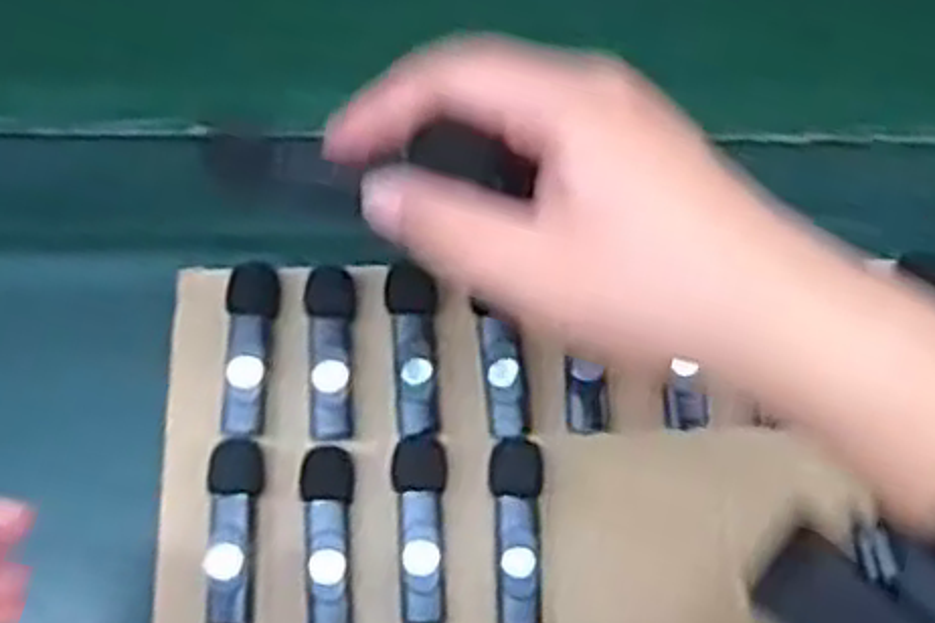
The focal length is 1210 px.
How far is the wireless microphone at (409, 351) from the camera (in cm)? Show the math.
Edge pixels: (407, 263), (424, 435)
Real span across the line of sight ≈ 6.4 cm
Span in the image = √((424 − 407)² + (435 − 263)²) = 173 px
Depth = focal length × real span / span in the image = 1210 × 6.4 / 173 = 44.8 cm
